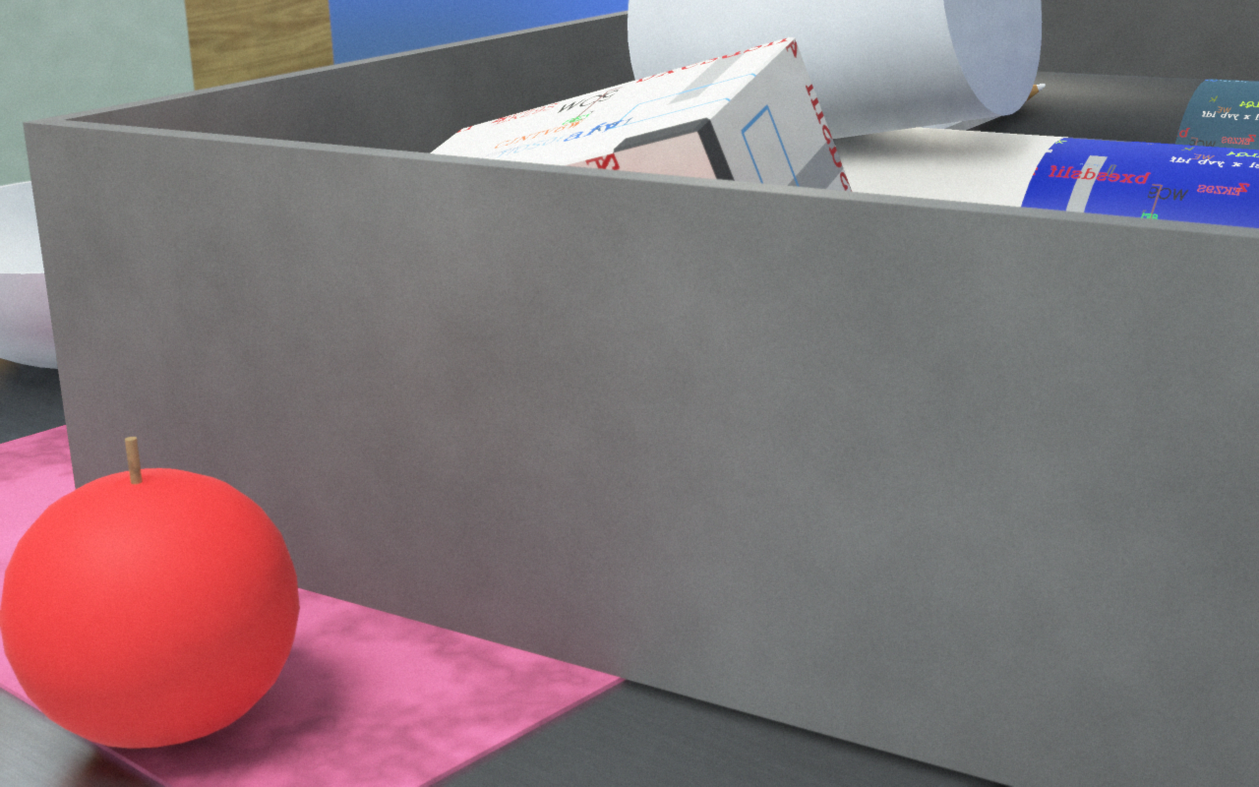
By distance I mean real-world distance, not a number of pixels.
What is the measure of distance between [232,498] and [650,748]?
0.11m

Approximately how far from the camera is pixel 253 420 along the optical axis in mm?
451

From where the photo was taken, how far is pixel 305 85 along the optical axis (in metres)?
0.55

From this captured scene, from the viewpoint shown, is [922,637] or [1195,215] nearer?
[922,637]

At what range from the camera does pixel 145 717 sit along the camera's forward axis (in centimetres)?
35.7

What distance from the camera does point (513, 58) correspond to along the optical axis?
0.64m

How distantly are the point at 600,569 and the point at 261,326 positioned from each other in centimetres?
11.3

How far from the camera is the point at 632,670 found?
0.40m

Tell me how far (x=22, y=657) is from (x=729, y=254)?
0.17 m

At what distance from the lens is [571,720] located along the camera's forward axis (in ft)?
1.27

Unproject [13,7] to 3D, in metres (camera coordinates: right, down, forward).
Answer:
(-1.285, -0.805, 3.563)

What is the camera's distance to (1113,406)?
31.8 cm

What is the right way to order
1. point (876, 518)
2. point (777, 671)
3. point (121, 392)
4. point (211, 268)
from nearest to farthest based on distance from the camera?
1. point (876, 518)
2. point (777, 671)
3. point (211, 268)
4. point (121, 392)

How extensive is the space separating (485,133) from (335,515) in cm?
13.5

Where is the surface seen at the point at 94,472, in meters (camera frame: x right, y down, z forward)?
(-0.155, 0.023, 0.494)

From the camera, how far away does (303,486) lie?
1.467 feet

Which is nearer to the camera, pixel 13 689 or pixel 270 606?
pixel 270 606

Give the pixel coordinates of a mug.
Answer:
(863, 52)
